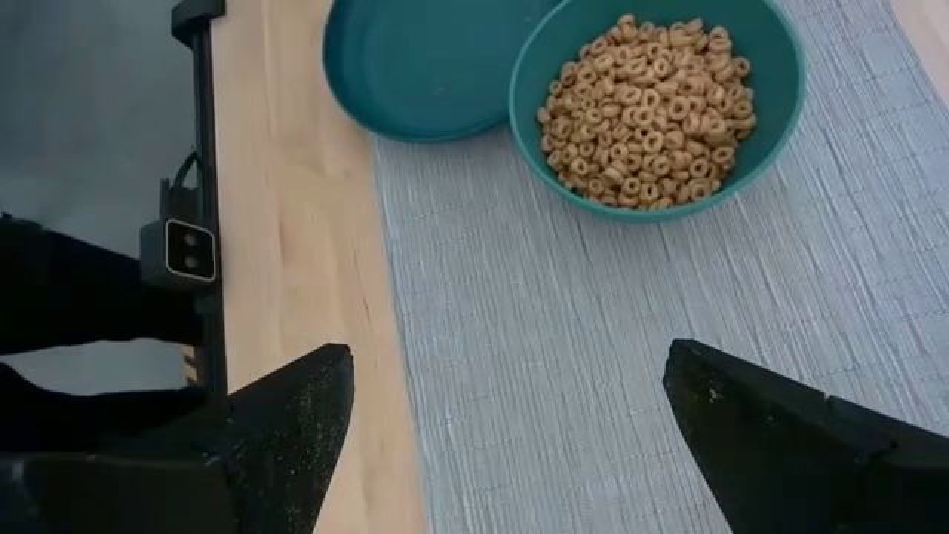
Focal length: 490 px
Question: What move in the gripper's own frame would carry the fingertips to the teal plate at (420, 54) in cm? Return JSON. Positive means left and down and forward.
Answer: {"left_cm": 5.0, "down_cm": -8.2, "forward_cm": 32.5}

Question: I'm the arm. In my wrist camera, how far is the teal bowl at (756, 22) above or below where I'm pointing in cm? Return JSON. Positive means down.
Answer: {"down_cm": -9.1}

Question: How far to the left or right of where the gripper is pointing is the teal bowl in cm? Return JSON. Positive means left.
Answer: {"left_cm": -14.7}

Question: Going 9.4 cm along the direction the fingers point: short of the teal bowl still? Return JSON.
Answer: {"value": true}

